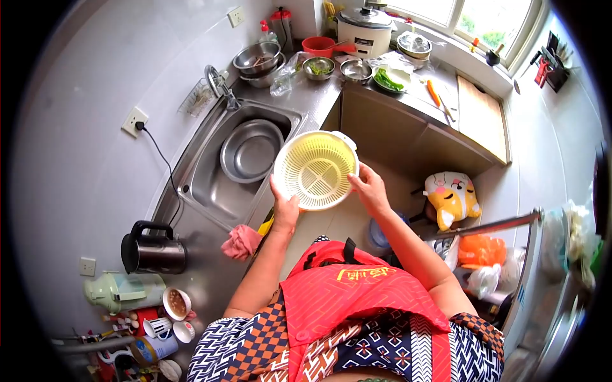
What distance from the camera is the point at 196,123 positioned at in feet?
2.44

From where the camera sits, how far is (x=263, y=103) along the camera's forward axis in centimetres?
83.4

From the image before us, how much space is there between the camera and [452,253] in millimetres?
533

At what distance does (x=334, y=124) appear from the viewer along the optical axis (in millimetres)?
1201

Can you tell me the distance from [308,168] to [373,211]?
23.9 centimetres

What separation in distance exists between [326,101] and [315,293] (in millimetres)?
767

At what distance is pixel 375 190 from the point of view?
402 mm

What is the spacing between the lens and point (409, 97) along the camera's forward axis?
0.78m

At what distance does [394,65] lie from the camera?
75.7 cm

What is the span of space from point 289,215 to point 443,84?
43.41 inches

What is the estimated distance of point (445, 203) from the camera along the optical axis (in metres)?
0.85

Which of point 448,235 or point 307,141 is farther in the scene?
point 448,235

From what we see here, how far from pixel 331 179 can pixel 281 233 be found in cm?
21.5

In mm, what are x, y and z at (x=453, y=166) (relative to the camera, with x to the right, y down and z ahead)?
(959, -161, 1059)

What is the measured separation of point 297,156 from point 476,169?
3.546ft

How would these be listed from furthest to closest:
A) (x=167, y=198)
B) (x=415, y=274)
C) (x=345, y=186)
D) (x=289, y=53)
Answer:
(x=289, y=53) → (x=167, y=198) → (x=345, y=186) → (x=415, y=274)

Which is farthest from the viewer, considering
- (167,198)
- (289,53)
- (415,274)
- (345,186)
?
(289,53)

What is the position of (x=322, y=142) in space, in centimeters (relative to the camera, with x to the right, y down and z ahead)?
(3.3, -13.6, 54.4)

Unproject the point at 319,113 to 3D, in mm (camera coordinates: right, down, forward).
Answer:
(35, -326, 781)

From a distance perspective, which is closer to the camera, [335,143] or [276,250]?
[276,250]

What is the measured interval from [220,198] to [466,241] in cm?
109.4

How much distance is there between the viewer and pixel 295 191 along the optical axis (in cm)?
53.8

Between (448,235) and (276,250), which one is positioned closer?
(276,250)
